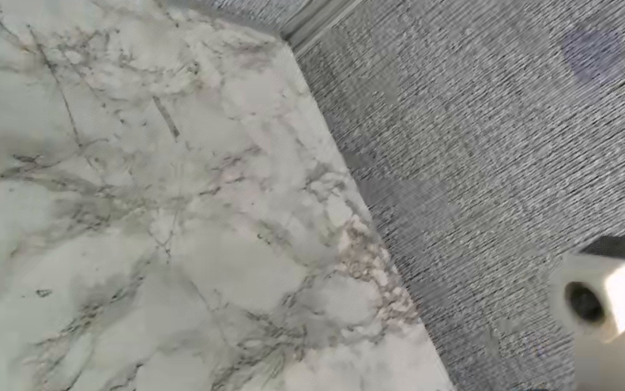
Q1. If I'm looking through this camera, how far away is the point at (466, 163) (cm)?
A1. roughly 72.2 centimetres

Q2. Between the point at (283, 165) and the point at (423, 64), which is further from where the shot was taken?
A2. the point at (423, 64)

Q3. Camera-to-point at (427, 86) range (cm)?
A3. roughly 74.8 centimetres

Q4. Compute the depth of the point at (12, 359) in camera coordinates. (in cm)
A4. roughly 33.0 centimetres

Q5. Please estimate how far the point at (423, 64) lies from the point at (283, 165). (in cm)
A5. roughly 26.9 centimetres

Q6. Measured from the camera, is the point at (382, 301) farther than the point at (258, 202)?
A6. yes

